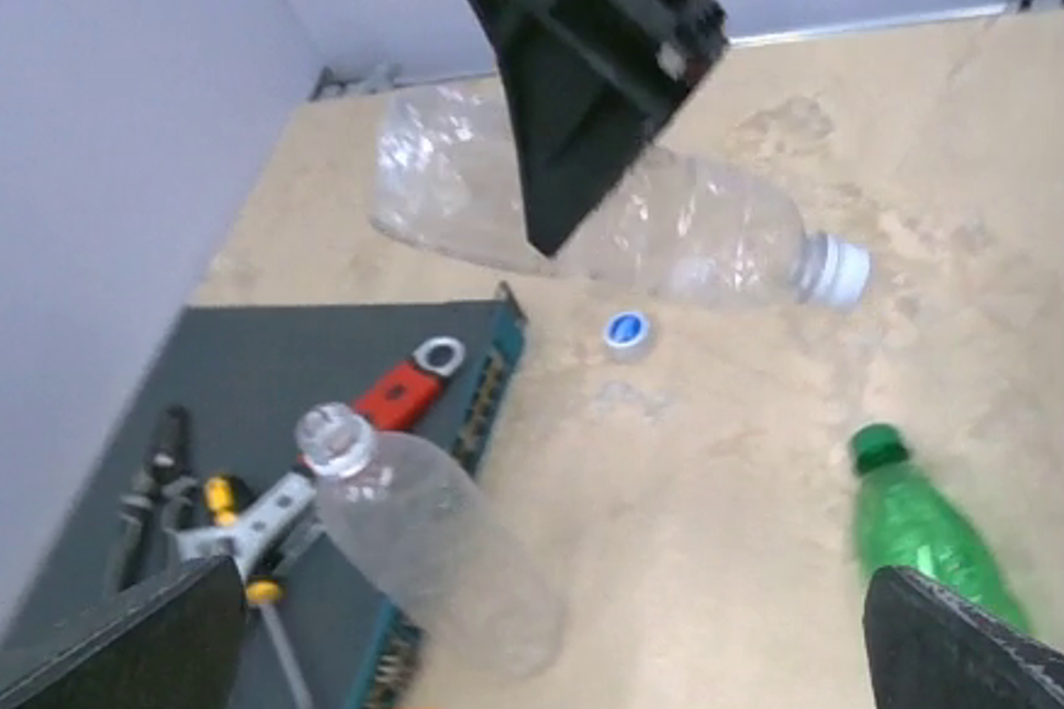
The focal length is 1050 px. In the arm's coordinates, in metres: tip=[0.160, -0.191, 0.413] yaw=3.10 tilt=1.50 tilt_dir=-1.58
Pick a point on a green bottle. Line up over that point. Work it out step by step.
Green bottle: at (943, 546)
Spot straight below the gripper: below the image
Gap right in the image ≈ 0.050 m
Gap up in the image ≈ 0.188 m
Image right, in the arm's axes = (cos(yaw), sin(yaw)) = (cos(3.10), sin(3.10)) = (-0.999, 0.042)
Image up, in the arm's axes = (-sin(yaw), cos(yaw)) = (-0.042, -0.999)
Move = gap right · image right + gap up · image up = 0.050 · (-0.999, 0.042) + 0.188 · (-0.042, -0.999) = (-0.058, -0.186) m
Target = tip + move = (0.160, -0.191) + (-0.058, -0.186) = (0.102, -0.377) m
Length of the move = √((-0.058)² + (-0.186)²) = 0.195 m
Lined up to begin with (within 0.02 m)? 0.195 ≥ 0.02, so no
